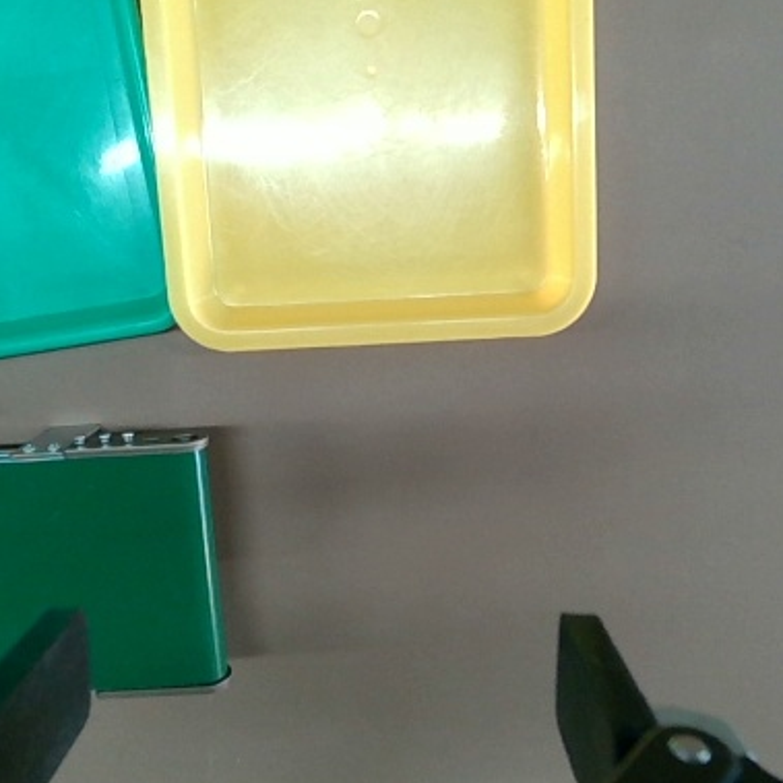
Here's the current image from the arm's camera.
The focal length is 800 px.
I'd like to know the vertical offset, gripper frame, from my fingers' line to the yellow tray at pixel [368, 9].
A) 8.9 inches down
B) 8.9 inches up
B
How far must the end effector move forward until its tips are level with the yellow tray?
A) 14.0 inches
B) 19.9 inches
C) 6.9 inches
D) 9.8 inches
A
